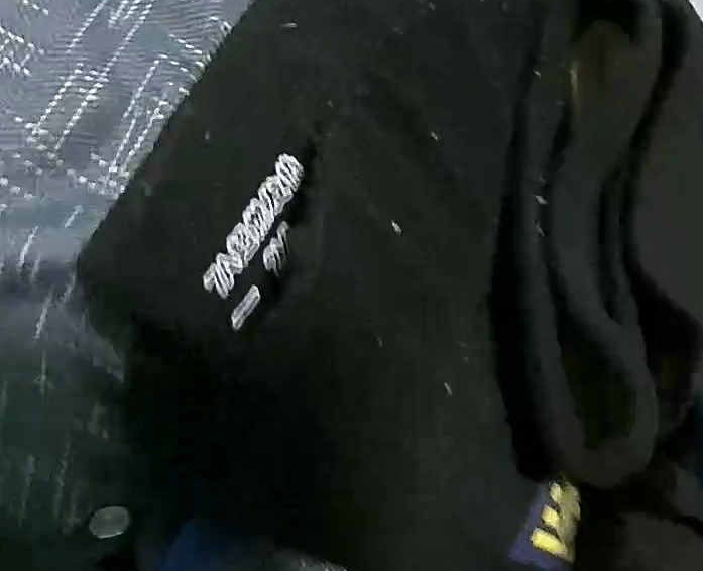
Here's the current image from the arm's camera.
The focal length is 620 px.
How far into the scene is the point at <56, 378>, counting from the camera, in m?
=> about 0.093 meters
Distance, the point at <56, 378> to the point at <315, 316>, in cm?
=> about 4.5 centimeters
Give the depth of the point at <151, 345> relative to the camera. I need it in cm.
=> about 10.1 centimeters
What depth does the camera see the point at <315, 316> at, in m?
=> about 0.091 meters
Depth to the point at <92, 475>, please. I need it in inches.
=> about 3.7 inches
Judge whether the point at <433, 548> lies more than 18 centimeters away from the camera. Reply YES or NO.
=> NO
